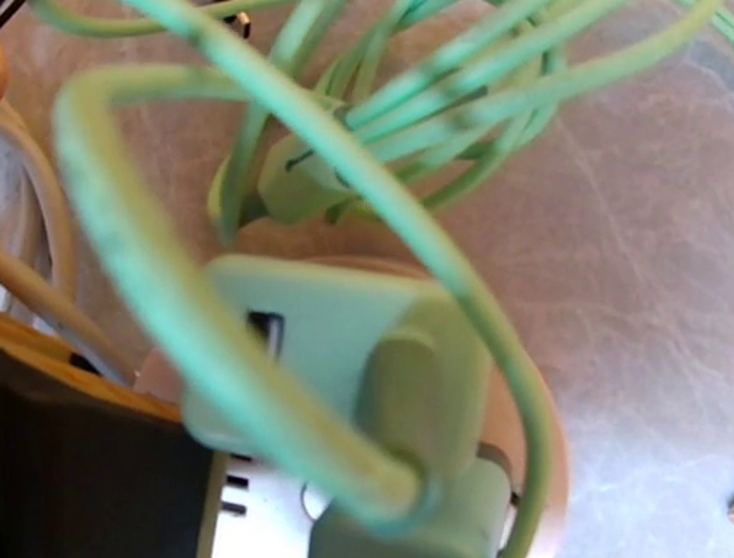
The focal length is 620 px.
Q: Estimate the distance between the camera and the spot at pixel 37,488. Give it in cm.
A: 6 centimetres
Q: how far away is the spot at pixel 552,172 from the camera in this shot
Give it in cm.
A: 14 centimetres
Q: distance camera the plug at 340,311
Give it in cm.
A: 8 centimetres
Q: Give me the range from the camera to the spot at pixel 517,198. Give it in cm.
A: 15 centimetres
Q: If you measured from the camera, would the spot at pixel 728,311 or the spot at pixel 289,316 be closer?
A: The spot at pixel 289,316
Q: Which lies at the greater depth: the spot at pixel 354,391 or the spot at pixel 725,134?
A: The spot at pixel 725,134
